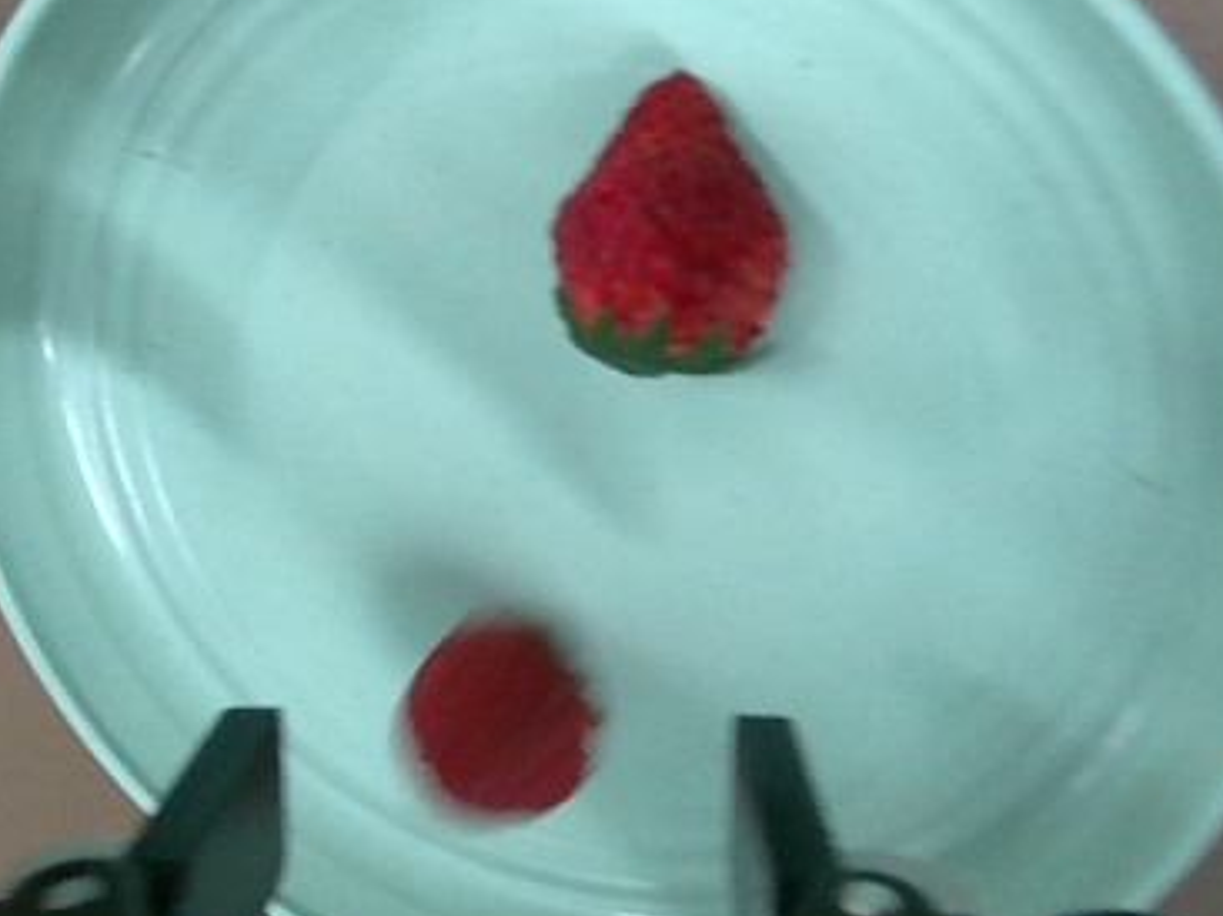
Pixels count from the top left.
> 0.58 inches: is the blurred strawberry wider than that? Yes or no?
Yes
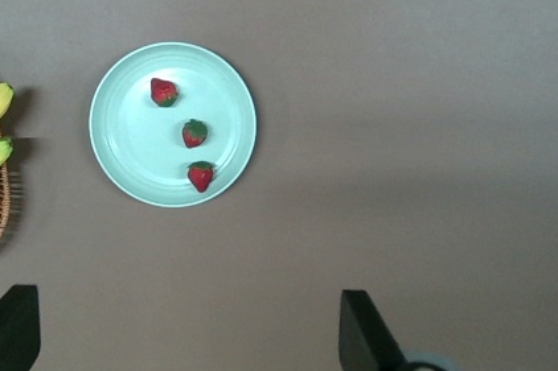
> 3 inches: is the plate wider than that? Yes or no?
Yes
